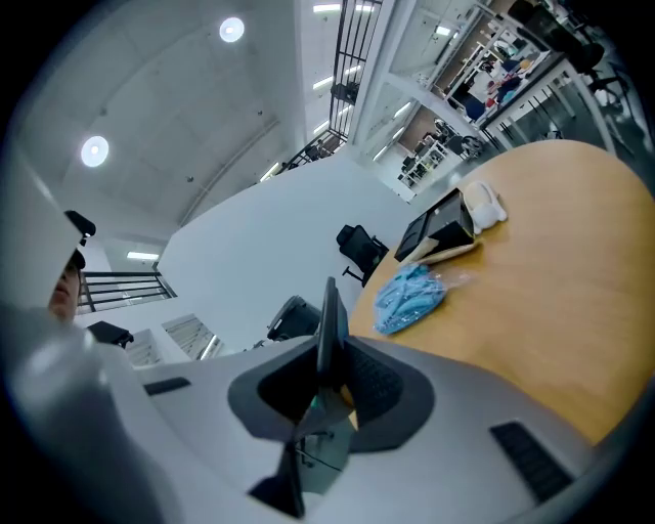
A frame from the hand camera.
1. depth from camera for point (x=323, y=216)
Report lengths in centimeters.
~250.2 centimeters
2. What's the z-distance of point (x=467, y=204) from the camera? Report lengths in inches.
~12.8 inches
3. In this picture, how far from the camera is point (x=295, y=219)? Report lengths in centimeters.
~245.6 centimeters
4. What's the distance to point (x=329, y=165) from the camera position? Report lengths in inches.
~102.9 inches
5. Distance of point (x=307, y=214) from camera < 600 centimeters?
Yes
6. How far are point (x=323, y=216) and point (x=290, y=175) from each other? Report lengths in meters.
~1.013 meters
